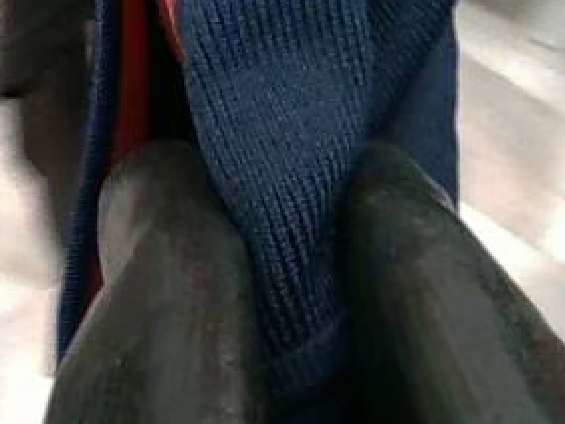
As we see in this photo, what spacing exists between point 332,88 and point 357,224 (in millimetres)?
13

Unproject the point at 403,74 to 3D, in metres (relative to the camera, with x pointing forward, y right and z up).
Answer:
(0.094, 0.014, 0.016)

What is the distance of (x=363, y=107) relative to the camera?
0.250 feet

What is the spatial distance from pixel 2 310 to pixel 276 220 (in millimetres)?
861

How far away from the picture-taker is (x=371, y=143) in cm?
8.0

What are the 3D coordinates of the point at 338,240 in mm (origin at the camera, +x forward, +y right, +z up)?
(72, 5, -2)

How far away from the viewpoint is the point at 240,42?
7.3 cm

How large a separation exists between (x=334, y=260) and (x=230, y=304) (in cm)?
1.3

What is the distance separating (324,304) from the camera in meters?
0.071

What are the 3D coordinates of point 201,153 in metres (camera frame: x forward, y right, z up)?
(0.077, -0.008, 0.006)

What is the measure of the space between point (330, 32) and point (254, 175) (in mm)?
15

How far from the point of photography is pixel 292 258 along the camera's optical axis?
0.232ft

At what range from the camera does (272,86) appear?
7.3cm

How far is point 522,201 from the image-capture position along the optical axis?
1.091 meters

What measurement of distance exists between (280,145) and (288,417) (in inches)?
0.92

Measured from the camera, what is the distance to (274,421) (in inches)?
2.64

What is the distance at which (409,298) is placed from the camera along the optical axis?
65mm
